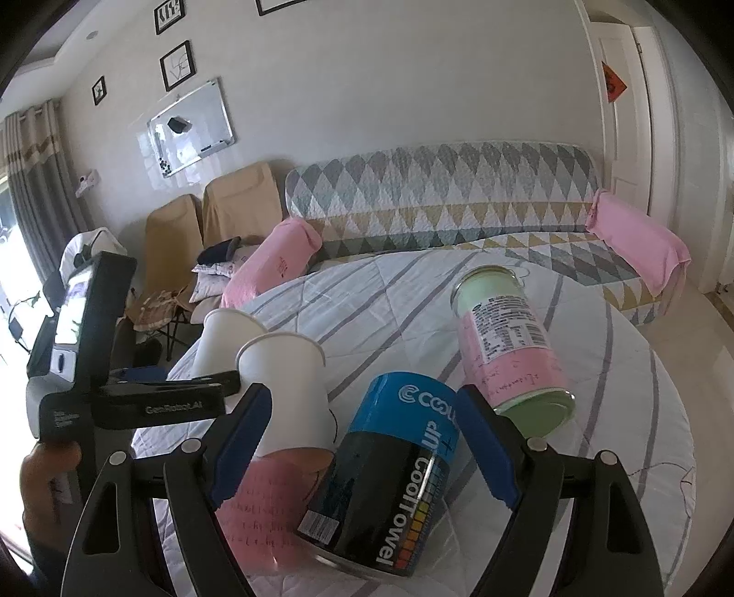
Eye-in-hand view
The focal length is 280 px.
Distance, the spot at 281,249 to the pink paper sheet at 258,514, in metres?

0.979 m

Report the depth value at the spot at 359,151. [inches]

It's about 47.8 in away.

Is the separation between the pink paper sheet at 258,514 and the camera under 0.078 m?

Nope

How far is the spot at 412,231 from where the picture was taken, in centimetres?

It's roughly 120.0 cm from the lens.

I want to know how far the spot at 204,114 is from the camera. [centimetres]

I'd say 107.9 cm.

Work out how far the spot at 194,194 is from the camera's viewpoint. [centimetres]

The spot at 194,194 sits about 138.9 cm away.

